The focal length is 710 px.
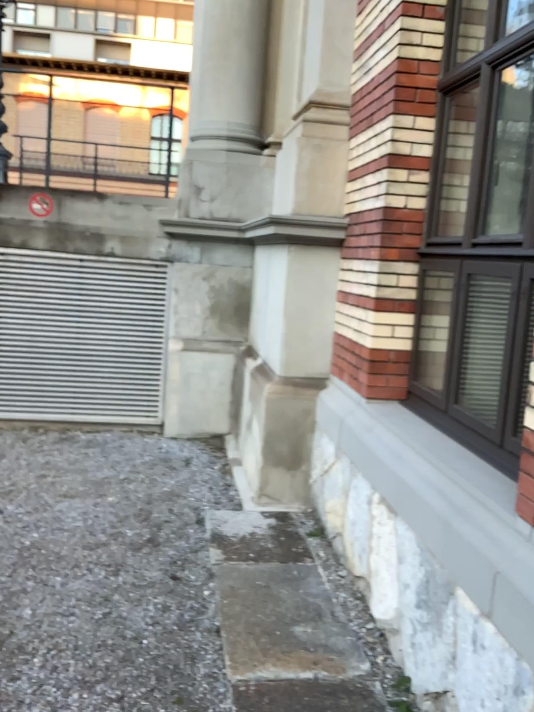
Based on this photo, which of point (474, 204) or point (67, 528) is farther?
point (67, 528)

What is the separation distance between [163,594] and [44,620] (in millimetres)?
576

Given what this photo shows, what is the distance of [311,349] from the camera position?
15.6ft

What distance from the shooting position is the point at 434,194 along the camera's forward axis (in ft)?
12.7

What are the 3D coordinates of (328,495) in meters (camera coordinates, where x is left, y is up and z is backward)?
(-0.37, -0.83, -4.27)

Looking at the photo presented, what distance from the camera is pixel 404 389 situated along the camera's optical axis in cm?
396

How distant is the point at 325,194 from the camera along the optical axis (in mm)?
4613

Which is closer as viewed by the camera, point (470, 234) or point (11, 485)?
point (470, 234)

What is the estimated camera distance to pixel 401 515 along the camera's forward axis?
10.2 ft

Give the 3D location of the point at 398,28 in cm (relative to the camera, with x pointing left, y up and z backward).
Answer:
(-70, 173, -369)

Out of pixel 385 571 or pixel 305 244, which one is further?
pixel 305 244

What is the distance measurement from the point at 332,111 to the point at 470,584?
10.6 ft

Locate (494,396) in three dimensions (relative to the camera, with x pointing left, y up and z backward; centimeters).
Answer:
(-105, -18, -332)

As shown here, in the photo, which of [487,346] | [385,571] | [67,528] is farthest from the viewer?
[67,528]

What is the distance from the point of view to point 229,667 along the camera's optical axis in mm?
2884

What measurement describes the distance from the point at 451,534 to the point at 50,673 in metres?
1.63

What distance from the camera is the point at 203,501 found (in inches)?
187

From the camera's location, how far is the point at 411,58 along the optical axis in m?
3.69

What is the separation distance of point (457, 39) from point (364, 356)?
5.94 feet

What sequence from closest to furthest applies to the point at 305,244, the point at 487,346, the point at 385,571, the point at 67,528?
the point at 385,571 < the point at 487,346 < the point at 67,528 < the point at 305,244

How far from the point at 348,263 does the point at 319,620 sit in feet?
7.27

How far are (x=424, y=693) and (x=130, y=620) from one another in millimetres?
1299

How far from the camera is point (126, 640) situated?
120 inches
